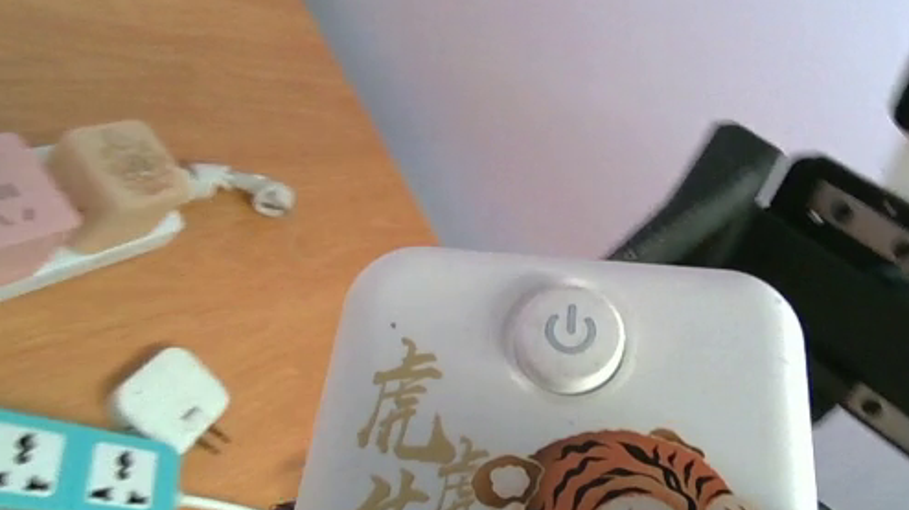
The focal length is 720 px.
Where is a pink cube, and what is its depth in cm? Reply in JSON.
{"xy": [19, 218], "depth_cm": 35.4}
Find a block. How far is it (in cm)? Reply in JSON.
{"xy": [113, 170], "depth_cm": 41.0}
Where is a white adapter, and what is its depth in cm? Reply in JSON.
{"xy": [173, 400], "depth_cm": 45.3}
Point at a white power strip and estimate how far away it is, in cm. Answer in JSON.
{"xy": [67, 264], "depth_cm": 42.5}
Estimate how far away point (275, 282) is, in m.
0.591
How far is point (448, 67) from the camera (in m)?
0.833
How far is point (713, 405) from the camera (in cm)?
8.1
